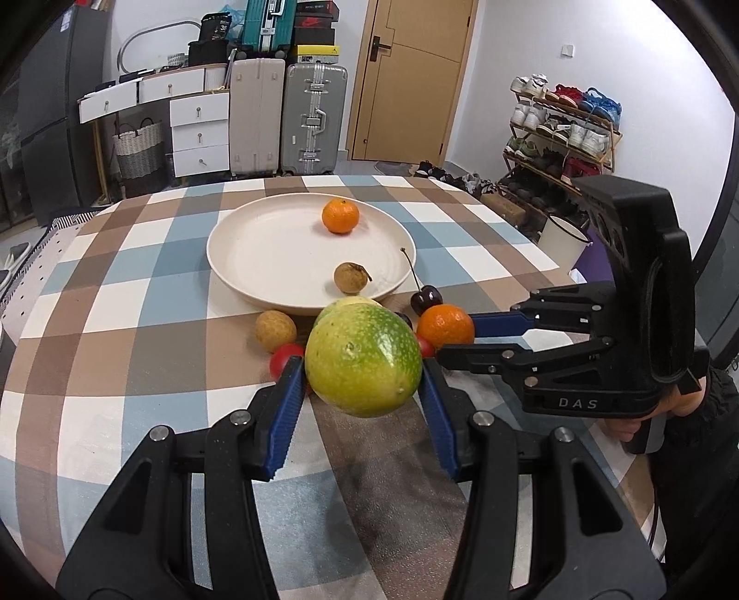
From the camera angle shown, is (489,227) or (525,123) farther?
(525,123)

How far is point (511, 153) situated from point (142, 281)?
212.3 centimetres

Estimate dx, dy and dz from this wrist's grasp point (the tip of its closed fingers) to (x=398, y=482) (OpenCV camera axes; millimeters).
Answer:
(23, 85, 16)

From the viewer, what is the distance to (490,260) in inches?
14.78

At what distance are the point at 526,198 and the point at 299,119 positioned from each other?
160.3cm

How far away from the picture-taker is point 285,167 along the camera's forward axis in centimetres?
181.9

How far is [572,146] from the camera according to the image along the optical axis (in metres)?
1.153

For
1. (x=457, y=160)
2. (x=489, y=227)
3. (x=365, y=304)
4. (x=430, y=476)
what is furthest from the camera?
(x=457, y=160)

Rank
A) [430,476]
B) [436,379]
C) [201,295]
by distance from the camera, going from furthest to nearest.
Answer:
[201,295], [430,476], [436,379]

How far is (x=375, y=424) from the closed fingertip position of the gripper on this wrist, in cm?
7.5

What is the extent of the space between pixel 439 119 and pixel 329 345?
10.278 feet

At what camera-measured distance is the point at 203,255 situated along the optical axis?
29.6 cm

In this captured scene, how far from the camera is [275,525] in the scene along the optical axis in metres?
0.114

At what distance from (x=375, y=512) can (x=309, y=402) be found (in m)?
0.089

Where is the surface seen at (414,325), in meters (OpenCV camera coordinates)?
(0.049, 0.032, 0.257)

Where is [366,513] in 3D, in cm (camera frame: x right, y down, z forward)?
(0.3, 13.1, 12.9)

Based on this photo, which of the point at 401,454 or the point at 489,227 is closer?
the point at 401,454

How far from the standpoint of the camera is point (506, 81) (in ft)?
5.939

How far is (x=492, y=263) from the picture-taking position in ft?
1.209

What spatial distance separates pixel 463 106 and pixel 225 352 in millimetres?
3262

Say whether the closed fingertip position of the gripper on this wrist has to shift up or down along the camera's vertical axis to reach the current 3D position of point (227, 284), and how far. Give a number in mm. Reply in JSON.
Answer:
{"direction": "up", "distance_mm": 40}

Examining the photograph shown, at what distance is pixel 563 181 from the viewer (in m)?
1.325

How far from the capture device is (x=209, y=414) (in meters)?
0.163

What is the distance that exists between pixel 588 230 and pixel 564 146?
0.527 m

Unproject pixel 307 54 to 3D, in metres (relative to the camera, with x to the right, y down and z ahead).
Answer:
(-0.389, -1.692, 1.487)

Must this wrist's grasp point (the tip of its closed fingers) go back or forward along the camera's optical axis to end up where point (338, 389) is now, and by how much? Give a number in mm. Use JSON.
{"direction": "back", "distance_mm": 29}

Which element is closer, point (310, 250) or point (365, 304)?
point (365, 304)
